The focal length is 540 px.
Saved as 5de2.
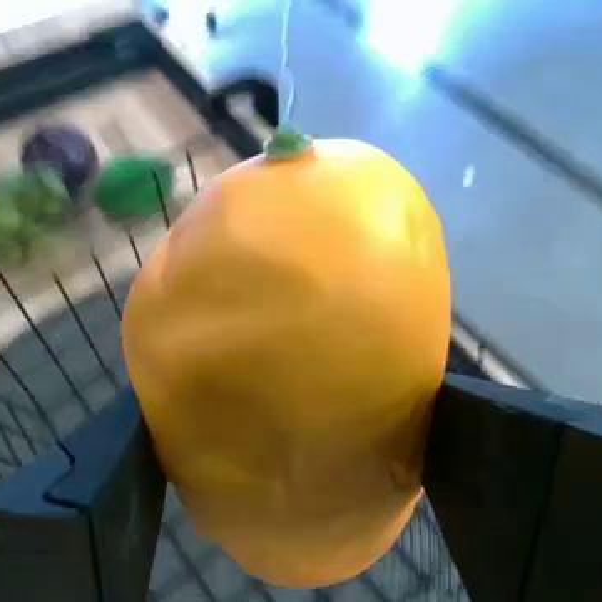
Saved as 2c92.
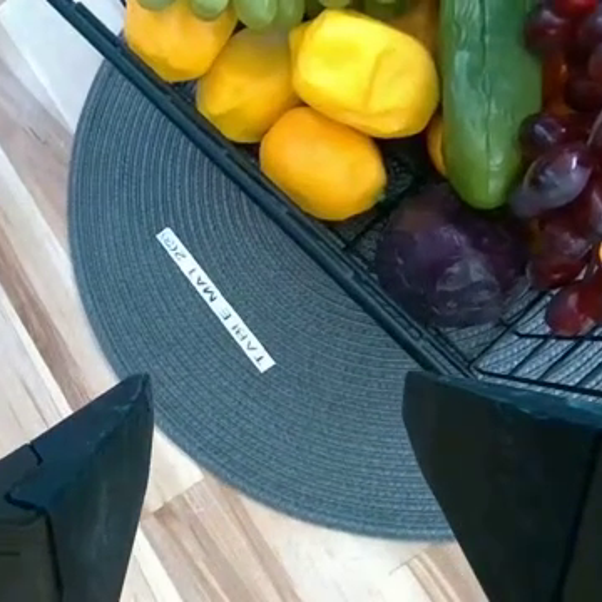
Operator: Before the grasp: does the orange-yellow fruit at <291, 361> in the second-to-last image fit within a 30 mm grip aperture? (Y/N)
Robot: N
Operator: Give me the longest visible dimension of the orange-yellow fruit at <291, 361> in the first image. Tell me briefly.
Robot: 78 mm.
